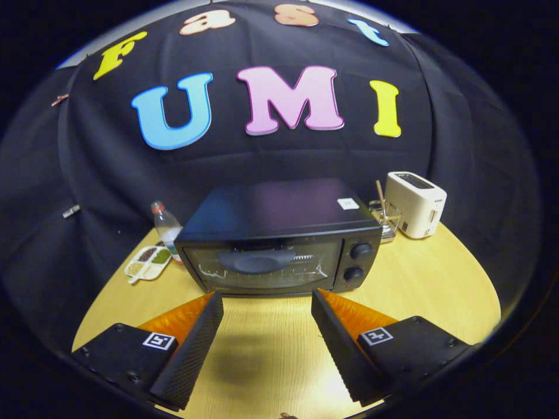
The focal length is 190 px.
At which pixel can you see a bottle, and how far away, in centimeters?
[166, 227], 38.5 centimeters

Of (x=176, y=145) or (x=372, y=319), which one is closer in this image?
(x=372, y=319)

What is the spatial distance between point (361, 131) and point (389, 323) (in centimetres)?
78.7

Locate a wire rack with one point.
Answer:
(385,217)

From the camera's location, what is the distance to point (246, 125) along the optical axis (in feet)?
2.047

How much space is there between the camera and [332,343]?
0.271 feet

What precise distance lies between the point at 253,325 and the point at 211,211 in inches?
10.25

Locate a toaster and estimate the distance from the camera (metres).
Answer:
(416,203), 0.432 metres

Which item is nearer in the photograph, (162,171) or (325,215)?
(325,215)

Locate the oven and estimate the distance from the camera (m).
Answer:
(278, 238), 0.256 m

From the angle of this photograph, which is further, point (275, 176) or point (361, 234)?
point (275, 176)

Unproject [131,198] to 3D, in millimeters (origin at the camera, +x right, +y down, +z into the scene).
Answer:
(-649, -66, 656)

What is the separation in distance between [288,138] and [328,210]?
18.41 inches

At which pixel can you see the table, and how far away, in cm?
[267, 350], 24.1 cm

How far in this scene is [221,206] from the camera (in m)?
0.352

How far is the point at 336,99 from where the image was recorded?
60.3 centimetres

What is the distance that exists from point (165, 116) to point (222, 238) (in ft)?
2.154

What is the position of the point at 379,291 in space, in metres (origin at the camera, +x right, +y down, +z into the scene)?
(0.216, 0.194, 0.328)

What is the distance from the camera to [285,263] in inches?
10.64

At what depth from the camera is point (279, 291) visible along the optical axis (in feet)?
1.080

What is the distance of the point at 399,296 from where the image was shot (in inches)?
11.91

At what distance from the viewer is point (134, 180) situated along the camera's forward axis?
640 millimetres
